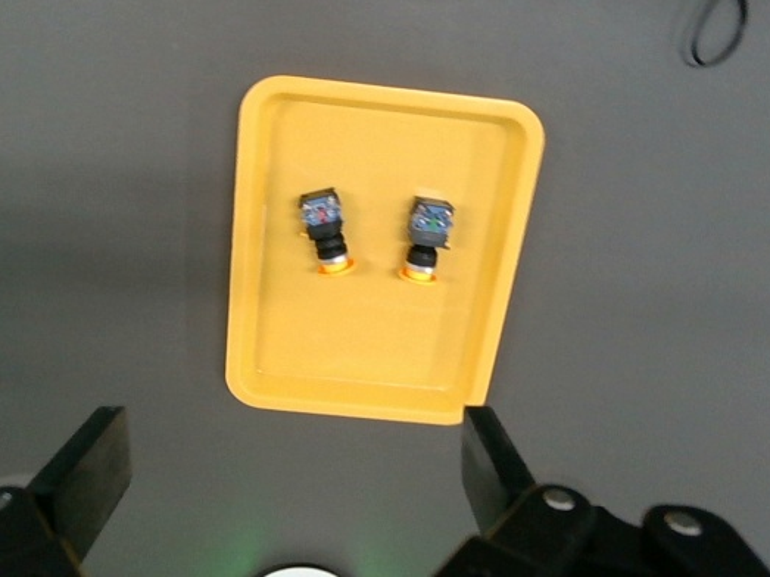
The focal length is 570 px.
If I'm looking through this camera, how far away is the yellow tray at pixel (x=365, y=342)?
23.1 in
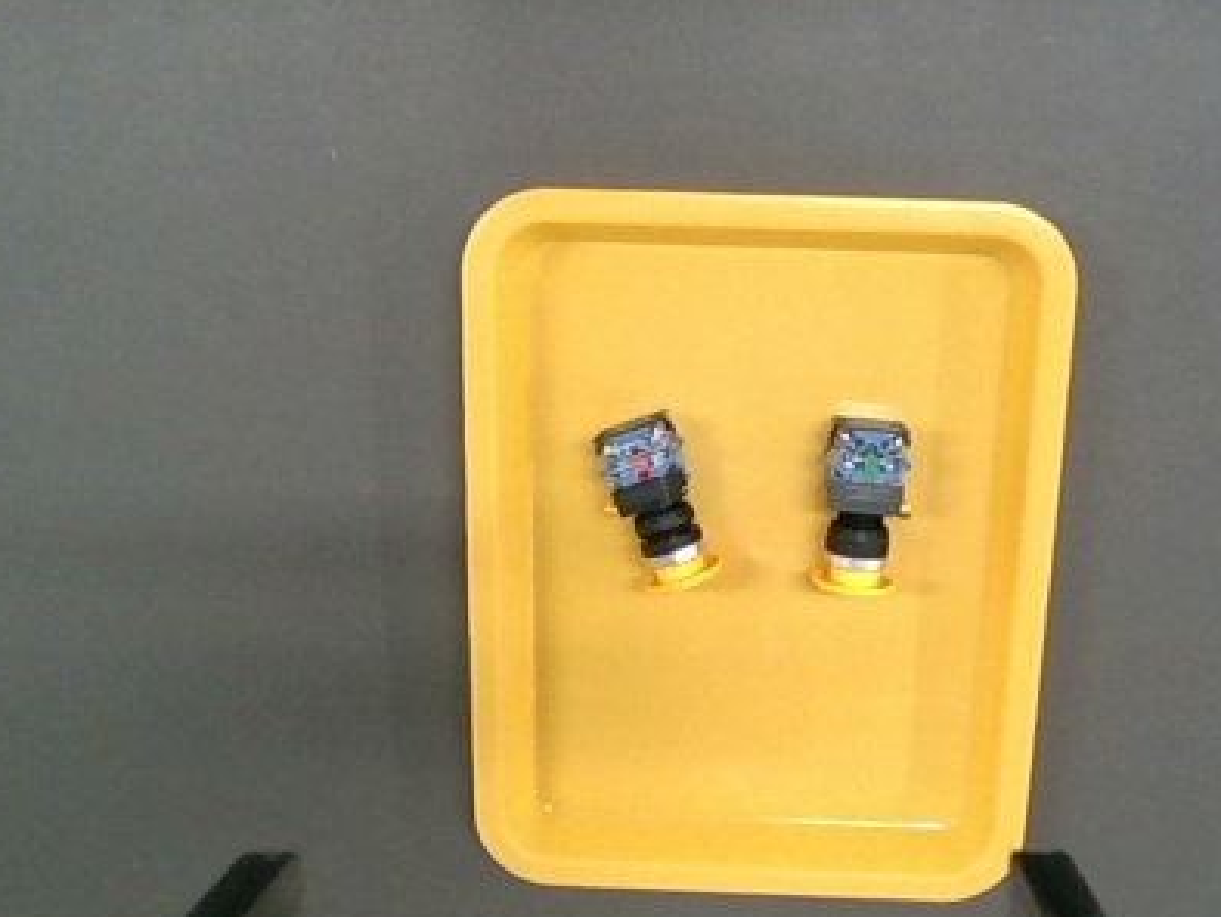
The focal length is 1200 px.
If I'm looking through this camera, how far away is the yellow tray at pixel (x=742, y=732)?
23.3 in
